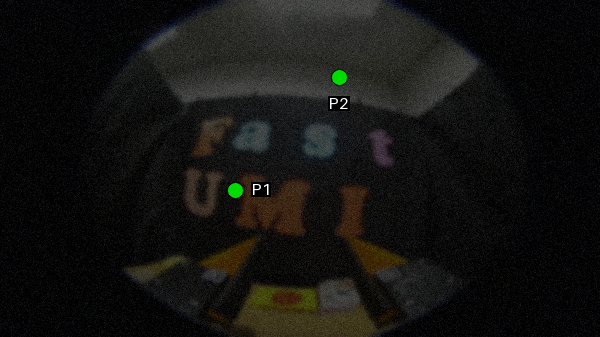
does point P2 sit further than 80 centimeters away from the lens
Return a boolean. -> True
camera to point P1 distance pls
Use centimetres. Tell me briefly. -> Estimated at 82.5 centimeters.
